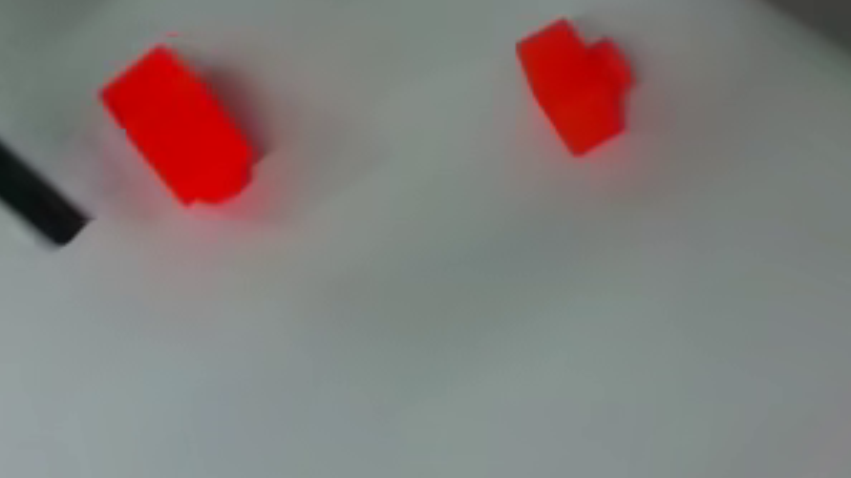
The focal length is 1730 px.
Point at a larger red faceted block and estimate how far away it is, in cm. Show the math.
Location: (156, 101)
Endpoints: (146, 160), (220, 101)
Size in the image = sqrt((220 - 146)^2 + (160 - 101)^2) = 95 px
True size ≈ 1.7 cm
Distance = focal length * true size / size in the image = 1730 * 1.7 / 95 = 31.0 cm
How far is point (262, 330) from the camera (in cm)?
29.4
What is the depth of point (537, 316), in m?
0.28
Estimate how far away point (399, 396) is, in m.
0.28
